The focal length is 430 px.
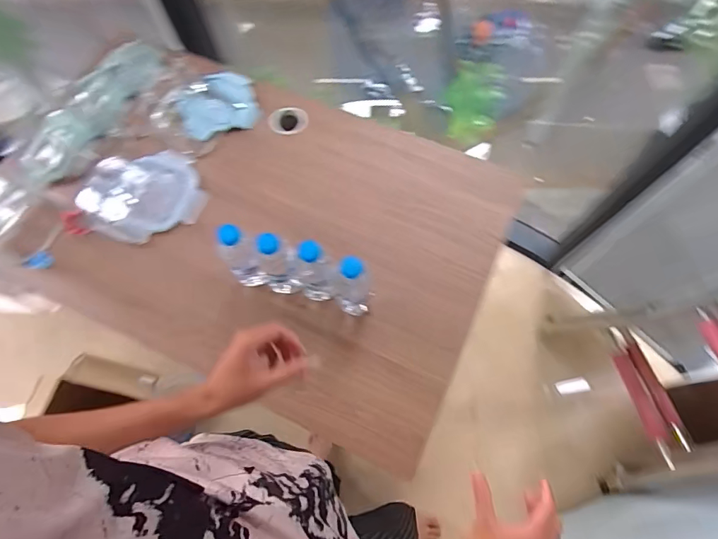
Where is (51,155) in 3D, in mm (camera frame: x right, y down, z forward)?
(-580, -214, 811)

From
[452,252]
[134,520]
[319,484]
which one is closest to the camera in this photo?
[134,520]

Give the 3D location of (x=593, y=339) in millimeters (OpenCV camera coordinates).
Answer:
(661, 196, 1208)

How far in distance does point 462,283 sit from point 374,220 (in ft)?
0.654

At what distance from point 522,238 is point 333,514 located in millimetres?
1218

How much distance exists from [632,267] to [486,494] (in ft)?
3.388

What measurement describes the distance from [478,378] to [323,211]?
2.469ft

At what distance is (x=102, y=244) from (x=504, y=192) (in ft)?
2.500

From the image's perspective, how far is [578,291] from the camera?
4.519 feet

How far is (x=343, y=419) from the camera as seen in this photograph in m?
0.697

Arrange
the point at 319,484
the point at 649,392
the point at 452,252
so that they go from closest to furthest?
the point at 319,484
the point at 452,252
the point at 649,392

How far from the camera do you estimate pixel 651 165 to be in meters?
0.968

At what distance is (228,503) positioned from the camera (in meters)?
0.399

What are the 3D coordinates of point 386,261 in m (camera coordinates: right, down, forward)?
(0.049, -0.015, 0.779)

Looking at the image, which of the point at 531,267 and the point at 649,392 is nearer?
the point at 649,392

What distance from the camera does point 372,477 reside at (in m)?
1.275

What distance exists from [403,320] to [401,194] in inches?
9.96

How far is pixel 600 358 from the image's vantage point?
1.204 metres

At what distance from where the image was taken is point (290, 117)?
0.907 metres

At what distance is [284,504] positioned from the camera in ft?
1.439

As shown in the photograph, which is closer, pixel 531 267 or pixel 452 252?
pixel 452 252

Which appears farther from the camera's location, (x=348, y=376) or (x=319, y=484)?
(x=348, y=376)

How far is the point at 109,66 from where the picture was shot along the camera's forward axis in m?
0.871
